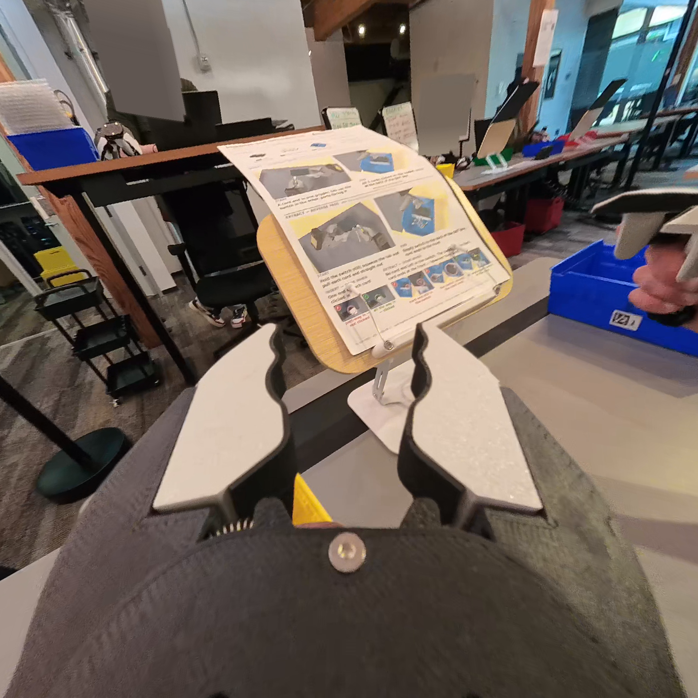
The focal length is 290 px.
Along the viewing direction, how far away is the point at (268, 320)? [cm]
Approx. 204.9cm.
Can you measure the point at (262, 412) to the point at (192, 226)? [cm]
Approx. 207.0cm.
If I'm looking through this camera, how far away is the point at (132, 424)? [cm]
Approx. 167.4cm.
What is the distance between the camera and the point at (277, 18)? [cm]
Approx. 344.5cm.
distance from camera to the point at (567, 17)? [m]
Approx. 4.918m.
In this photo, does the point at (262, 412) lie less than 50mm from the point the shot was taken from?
No.
